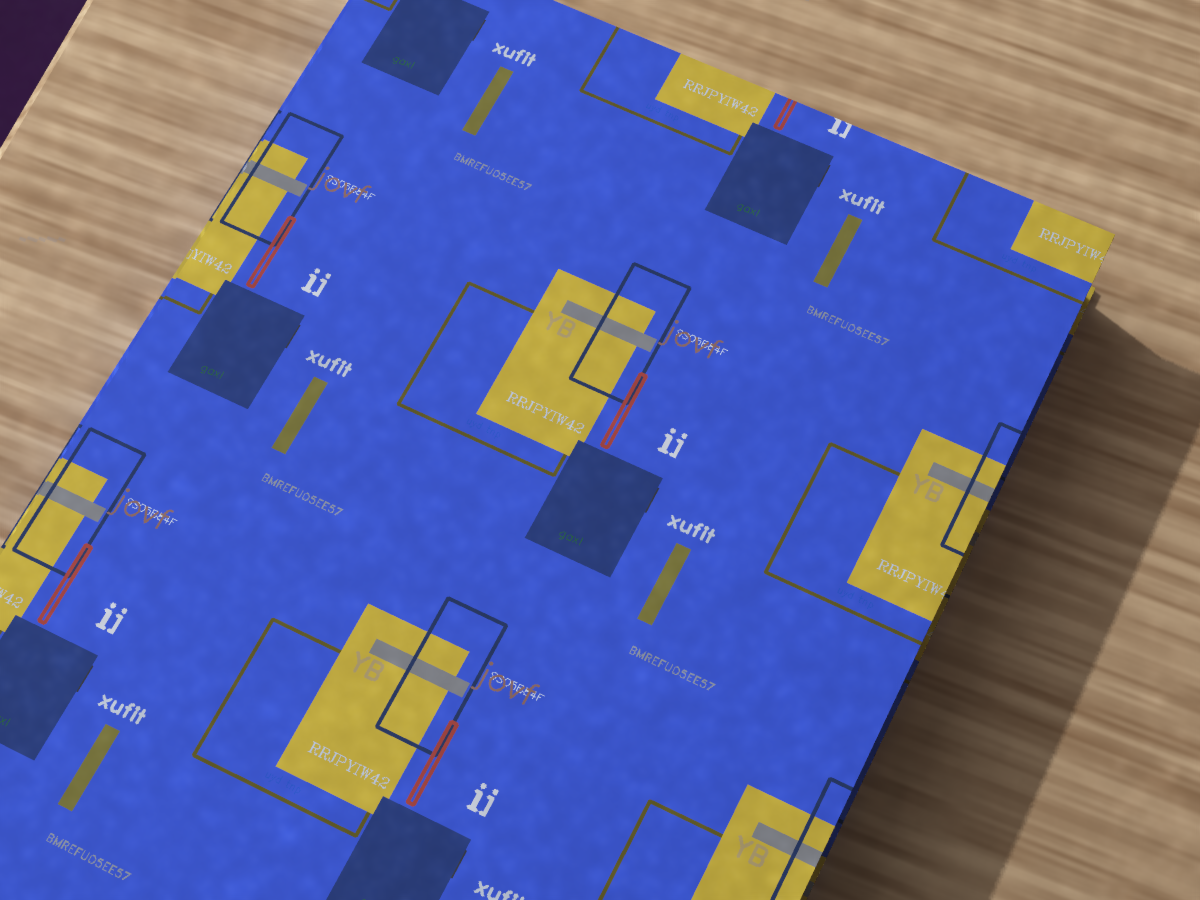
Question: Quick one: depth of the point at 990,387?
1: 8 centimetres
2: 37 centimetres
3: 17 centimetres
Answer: 2

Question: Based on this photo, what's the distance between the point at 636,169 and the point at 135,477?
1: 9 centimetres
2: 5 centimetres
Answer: 1

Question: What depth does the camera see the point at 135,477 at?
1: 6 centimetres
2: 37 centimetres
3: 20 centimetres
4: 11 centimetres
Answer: 2

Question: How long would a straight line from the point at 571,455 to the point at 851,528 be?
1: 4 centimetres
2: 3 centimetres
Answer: 1

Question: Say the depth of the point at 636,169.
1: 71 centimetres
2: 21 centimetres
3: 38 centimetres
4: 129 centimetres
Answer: 3

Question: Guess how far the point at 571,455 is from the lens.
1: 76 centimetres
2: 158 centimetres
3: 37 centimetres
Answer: 3

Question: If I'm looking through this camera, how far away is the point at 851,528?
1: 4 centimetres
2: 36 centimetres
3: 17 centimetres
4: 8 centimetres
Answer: 2

